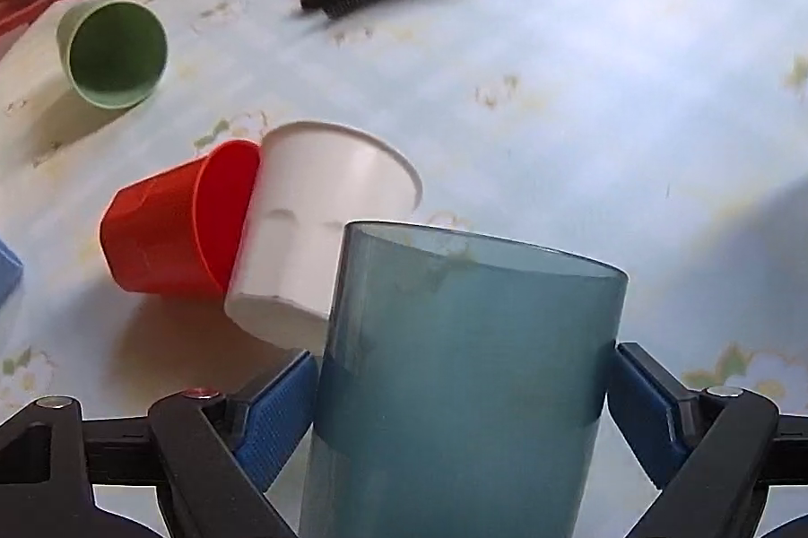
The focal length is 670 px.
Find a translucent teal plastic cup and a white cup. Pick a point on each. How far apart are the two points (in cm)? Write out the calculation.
Translucent teal plastic cup: at (466, 351), depth: about 11.0 cm
White cup: at (326, 177), depth: about 22.5 cm
Offset in the image plane: about 5.7 cm
Depth offset = 22.5 - 11.0 = 11.5 cm
Total distance = sqrt(offset in the image plane^2 + depth offset^2) = sqrt(5.7^2 + 11.5^2) = 12.8 cm
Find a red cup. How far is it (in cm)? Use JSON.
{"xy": [172, 229], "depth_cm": 22.8}
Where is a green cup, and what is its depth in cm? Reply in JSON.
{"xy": [113, 39], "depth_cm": 39.3}
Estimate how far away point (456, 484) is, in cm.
10.9
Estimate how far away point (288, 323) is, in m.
0.214
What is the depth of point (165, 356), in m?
0.256
